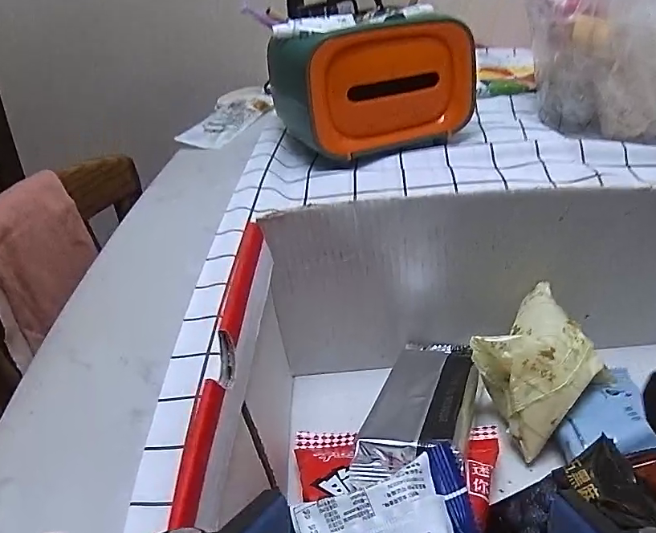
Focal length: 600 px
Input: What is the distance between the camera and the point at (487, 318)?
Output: It's 334 mm away.
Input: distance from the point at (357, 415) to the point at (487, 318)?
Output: I get 92 mm.
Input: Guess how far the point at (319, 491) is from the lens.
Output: It's roughly 245 mm from the lens.
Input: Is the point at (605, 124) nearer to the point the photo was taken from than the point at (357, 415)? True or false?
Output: false
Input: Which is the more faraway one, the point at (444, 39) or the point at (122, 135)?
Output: The point at (122, 135), I'd say.
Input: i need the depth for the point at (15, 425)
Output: 365 mm from the camera.
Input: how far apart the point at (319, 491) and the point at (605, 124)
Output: About 554 mm, straight-line.
